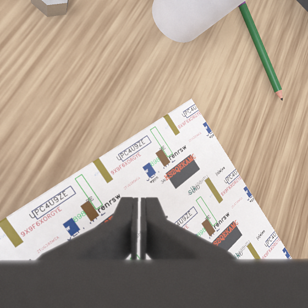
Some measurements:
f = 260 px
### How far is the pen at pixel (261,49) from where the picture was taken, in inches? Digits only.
10.7

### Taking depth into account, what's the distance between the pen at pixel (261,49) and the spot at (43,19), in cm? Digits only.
21.3

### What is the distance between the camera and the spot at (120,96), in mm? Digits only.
210

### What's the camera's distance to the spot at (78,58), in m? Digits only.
0.202

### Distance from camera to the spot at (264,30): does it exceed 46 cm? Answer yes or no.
no

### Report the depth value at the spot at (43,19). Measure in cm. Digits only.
19.6

